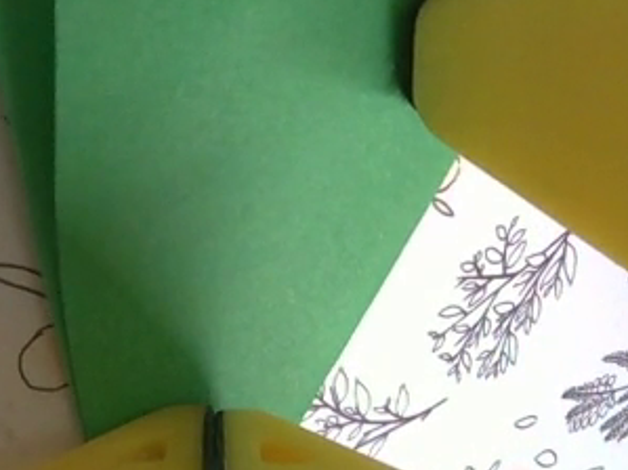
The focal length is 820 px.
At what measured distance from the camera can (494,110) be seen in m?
0.09

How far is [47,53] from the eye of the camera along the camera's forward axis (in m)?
0.07

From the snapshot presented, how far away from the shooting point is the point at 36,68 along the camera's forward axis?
6.8cm

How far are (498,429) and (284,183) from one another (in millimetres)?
66

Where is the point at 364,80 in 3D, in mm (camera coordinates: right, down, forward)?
(5, -17, 90)

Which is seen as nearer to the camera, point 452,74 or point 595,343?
point 452,74

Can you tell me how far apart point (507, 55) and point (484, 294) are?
47 mm

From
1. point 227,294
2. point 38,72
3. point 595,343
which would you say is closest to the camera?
point 38,72

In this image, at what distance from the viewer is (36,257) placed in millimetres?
76

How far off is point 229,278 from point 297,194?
1.2 cm

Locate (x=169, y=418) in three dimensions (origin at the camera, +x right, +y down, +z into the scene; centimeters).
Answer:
(-1.6, 2.0, 8.8)

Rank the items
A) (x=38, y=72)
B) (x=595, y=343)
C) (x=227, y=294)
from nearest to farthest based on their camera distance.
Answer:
(x=38, y=72)
(x=227, y=294)
(x=595, y=343)

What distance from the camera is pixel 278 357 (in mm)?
98

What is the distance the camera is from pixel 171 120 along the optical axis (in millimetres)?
78

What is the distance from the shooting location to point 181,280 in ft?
0.28

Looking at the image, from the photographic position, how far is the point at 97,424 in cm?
8.6

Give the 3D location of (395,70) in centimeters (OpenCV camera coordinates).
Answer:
(0.9, -1.8, 9.2)

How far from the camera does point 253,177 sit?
0.282 ft

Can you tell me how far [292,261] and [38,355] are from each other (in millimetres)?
30

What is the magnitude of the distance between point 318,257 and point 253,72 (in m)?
0.02

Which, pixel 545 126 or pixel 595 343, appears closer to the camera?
pixel 545 126

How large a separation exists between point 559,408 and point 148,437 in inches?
3.26

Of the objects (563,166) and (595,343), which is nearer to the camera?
(563,166)
